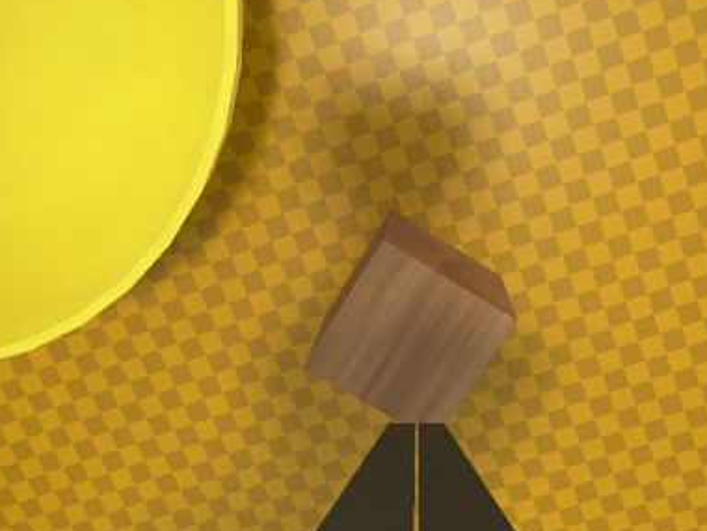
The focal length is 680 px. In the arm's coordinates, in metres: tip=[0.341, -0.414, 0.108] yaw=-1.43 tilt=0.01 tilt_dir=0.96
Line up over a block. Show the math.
Block: at (412, 325)
Where the gripper would land: (419, 306)
Gap right in the image ≈ -0.002 m
Gap up in the image ≈ -0.006 m
Image right, in the arm's axes = (cos(yaw), sin(yaw)) = (cos(-1.43), sin(-1.43)) = (0.140, -0.990)
Image up, in the arm's axes = (-sin(yaw), cos(yaw)) = (0.990, 0.140)
Move = gap right × image right + gap up × image up = -0.002 × (0.140, -0.990) + (-0.006) × (0.990, 0.140) = (-0.006, 0.001) m
Goal = tip + move = (0.341, -0.414) + (-0.006, 0.001) = (0.335, -0.413) m
Length of the move = √((-0.006)² + 0.001²) = 0.006 m
Lined up before moving (within 0.02 m)? 0.006 < 0.02, so yes
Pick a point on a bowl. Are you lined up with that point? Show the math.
Bowl: at (2, 51)
Where the gripper would land: (419, 306)
Gap right in the image ≈ -0.149 m
Gap up in the image ≈ 0.078 m
Image right, in the arm's axes = (cos(yaw), sin(yaw)) = (cos(-1.43), sin(-1.43)) = (0.140, -0.990)
Image up, in the arm's axes = (-sin(yaw), cos(yaw)) = (0.990, 0.140)
Move = gap right × image right + gap up × image up = -0.149 × (0.140, -0.990) + 0.078 × (0.990, 0.140) = (0.056, 0.158) m
Goal = tip + move = (0.341, -0.414) + (0.056, 0.158) = (0.397, -0.256) m
Length of the move = √(0.056² + 0.158²) = 0.168 m
Lined up (within 0.02 m)? 0.168 ≥ 0.02, so no
